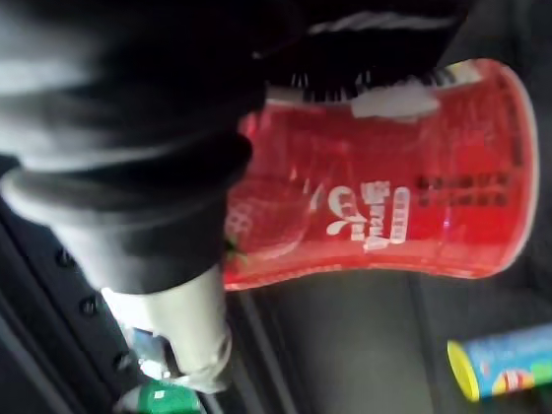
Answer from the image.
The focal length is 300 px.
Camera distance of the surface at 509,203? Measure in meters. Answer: 0.087 m
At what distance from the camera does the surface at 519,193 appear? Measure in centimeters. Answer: 8.6 cm
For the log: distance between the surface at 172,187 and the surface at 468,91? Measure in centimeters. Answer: 8.2 cm
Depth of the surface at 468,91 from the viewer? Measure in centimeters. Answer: 8.4 cm
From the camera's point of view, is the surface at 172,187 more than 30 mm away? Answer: yes
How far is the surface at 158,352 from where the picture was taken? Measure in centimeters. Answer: 7.4 cm
